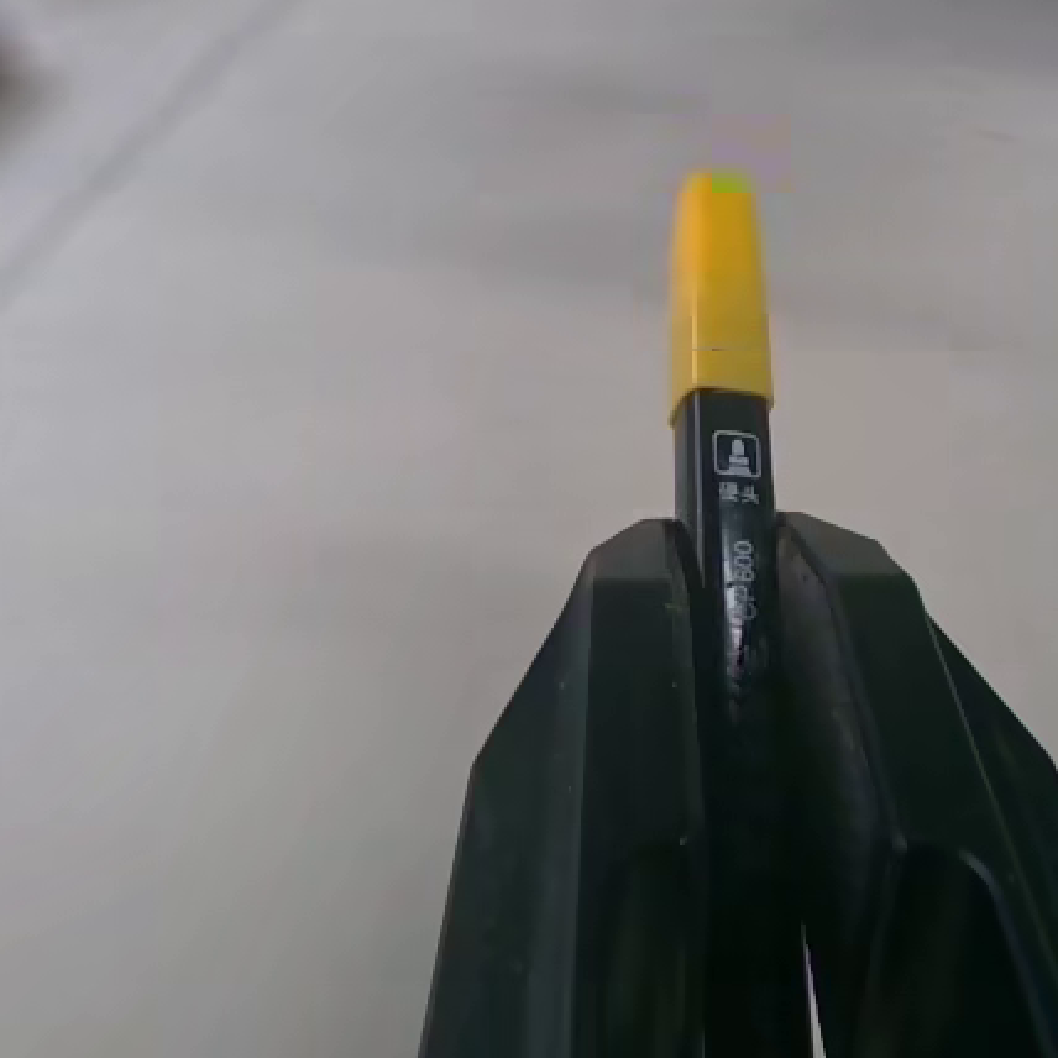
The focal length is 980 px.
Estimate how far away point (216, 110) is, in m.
0.240
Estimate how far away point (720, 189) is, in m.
0.123
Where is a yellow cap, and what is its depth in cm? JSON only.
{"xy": [718, 270], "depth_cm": 11.4}
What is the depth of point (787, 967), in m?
0.067
